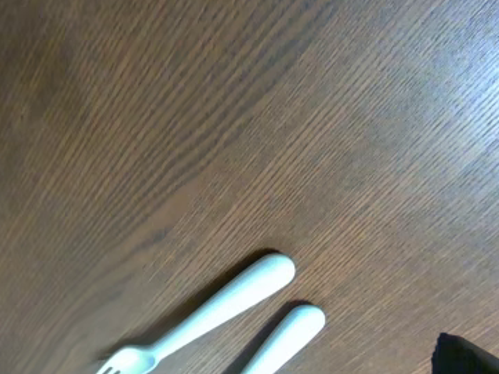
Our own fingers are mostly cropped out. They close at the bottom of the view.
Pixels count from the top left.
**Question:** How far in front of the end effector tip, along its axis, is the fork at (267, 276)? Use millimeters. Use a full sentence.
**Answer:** The along-axis distance from the fingertips to the fork at (267, 276) works out to 135 mm.

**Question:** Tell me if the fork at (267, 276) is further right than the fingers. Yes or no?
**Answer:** Yes.

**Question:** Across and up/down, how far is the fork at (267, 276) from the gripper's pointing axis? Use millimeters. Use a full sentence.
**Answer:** To line the gripper up with the fork at (267, 276) in its own frame, it should move 40 mm to the right and 70 mm down.

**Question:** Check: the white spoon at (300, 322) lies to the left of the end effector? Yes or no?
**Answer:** No.

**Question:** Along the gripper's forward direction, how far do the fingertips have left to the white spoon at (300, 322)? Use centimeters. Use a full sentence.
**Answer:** Looking down the gripper's axis, the fingertips are behind the white spoon at (300, 322) by 13.6 cm.

